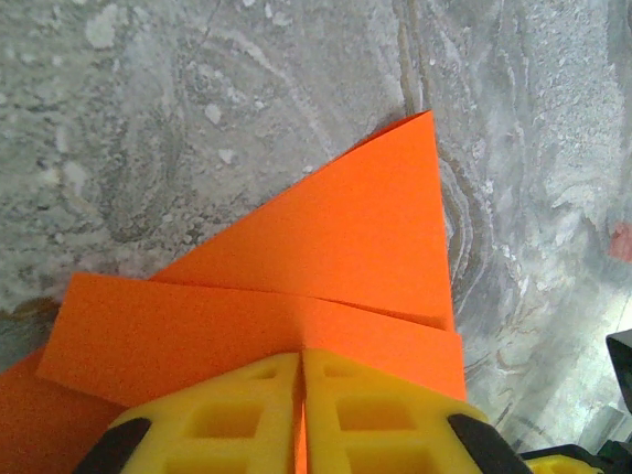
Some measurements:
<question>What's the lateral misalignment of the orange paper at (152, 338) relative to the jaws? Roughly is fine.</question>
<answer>0.02 m left</answer>
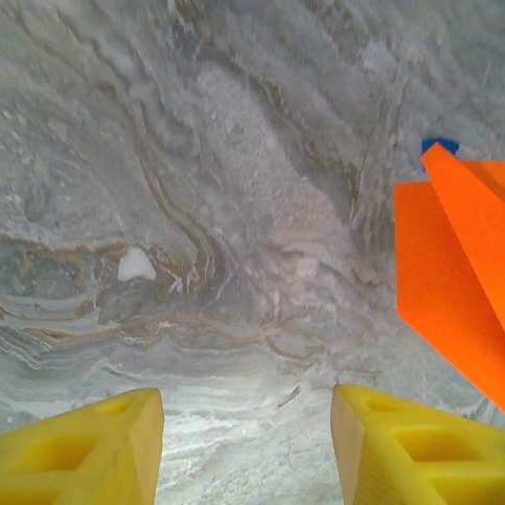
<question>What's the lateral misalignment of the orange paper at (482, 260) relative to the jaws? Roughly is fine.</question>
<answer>0.14 m right</answer>
